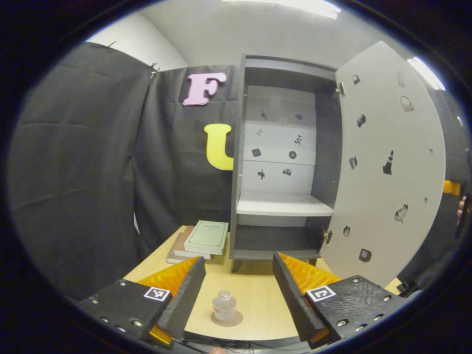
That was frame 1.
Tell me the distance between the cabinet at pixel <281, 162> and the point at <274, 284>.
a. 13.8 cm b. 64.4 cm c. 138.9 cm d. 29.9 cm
b.
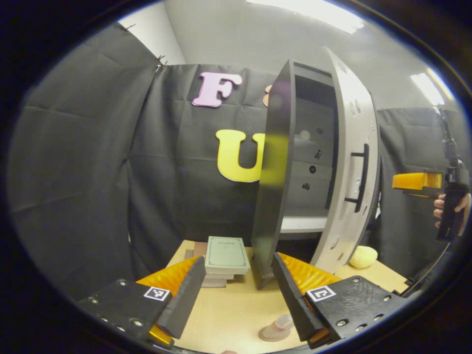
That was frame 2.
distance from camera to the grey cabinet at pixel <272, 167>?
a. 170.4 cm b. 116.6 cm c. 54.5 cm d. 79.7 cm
c.
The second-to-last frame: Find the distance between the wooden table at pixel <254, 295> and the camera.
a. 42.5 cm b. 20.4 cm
a.
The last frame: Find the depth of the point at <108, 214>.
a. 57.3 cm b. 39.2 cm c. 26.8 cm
a.
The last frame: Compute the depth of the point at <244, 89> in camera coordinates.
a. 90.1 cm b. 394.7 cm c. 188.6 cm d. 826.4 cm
a.
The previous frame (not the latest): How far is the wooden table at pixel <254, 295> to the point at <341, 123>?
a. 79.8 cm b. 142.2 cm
a.
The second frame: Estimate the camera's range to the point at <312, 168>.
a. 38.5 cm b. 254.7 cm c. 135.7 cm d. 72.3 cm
d.
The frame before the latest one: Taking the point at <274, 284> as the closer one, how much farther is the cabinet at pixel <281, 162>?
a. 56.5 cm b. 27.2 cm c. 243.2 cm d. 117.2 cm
b.
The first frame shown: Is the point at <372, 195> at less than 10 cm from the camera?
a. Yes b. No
b.
